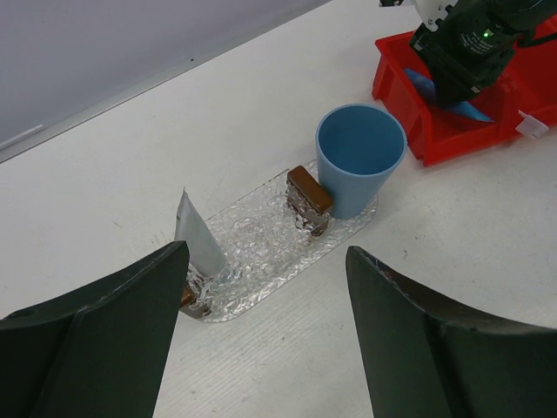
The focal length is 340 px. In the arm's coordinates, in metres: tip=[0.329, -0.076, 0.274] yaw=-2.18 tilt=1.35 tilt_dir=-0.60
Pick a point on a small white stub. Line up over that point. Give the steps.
Small white stub: at (531, 126)
Spot straight below the gripper: (283, 332)
Offset right in the picture ≈ 0.309 m
Offset up in the picture ≈ 0.235 m
Picture right, in the arm's axes = (cos(yaw), sin(yaw)) = (cos(-2.18), sin(-2.18)) = (-0.572, -0.820)
Picture up, in the arm's axes = (-sin(yaw), cos(yaw)) = (0.820, -0.572)
Move = offset right × picture right + offset up × picture up = 0.309 × (-0.572, -0.820) + 0.235 × (0.820, -0.572) = (0.016, -0.388) m
Goal = tip + move = (0.329, -0.076) + (0.016, -0.388) = (0.345, -0.464) m
Distance to move = √(0.016² + (-0.388)²) = 0.388 m
Lined up before the move (within 0.02 m)? 0.388 ≥ 0.02, so no
